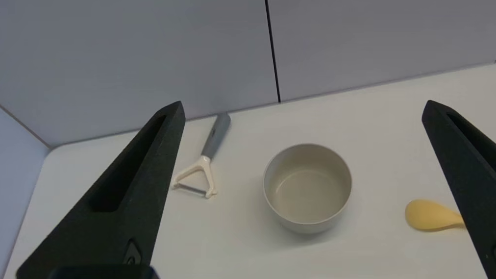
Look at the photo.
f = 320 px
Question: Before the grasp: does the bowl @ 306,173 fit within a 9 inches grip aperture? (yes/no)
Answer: Yes

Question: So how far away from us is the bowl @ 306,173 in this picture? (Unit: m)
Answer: 0.452 meters

